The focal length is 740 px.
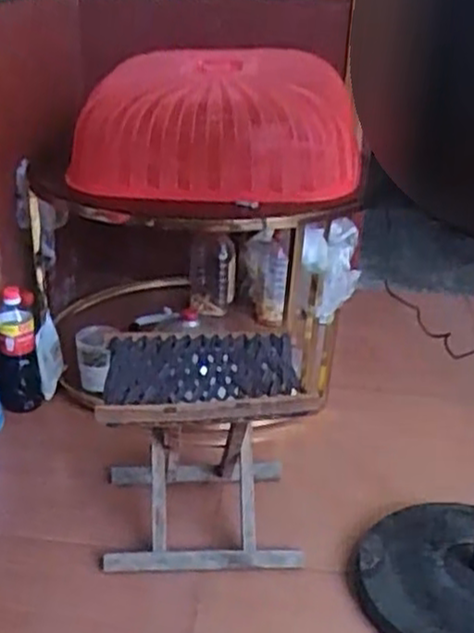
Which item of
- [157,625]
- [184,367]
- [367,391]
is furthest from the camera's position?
[367,391]

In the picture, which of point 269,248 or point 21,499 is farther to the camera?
point 269,248

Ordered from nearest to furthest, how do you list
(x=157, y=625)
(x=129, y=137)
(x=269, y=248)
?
(x=157, y=625) → (x=129, y=137) → (x=269, y=248)

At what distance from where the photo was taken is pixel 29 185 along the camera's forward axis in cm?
144.4

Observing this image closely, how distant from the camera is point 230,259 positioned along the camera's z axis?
6.127 ft

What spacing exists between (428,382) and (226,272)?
568mm

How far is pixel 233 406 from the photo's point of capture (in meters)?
1.003

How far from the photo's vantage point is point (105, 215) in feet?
4.216

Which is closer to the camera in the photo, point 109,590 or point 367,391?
point 109,590

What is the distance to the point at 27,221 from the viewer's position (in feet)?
4.797

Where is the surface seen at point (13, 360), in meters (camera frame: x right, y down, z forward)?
(-0.439, 0.085, 1.426)

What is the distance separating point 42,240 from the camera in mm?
1585

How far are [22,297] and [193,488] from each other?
0.505 m

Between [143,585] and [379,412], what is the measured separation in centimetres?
72.9

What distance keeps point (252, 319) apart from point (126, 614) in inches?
40.39

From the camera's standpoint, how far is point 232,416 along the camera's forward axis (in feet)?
3.301

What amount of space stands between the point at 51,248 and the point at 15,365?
11.12 inches

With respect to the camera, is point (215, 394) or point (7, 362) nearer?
point (215, 394)

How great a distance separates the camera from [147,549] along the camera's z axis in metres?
1.129

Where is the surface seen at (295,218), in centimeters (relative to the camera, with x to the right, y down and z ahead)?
(10.2, -17.0, 130.5)

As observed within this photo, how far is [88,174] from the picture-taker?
4.607 ft

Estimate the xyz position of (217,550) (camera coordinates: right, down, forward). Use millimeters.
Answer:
(-31, 368, 1135)

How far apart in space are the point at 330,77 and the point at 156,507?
849 mm
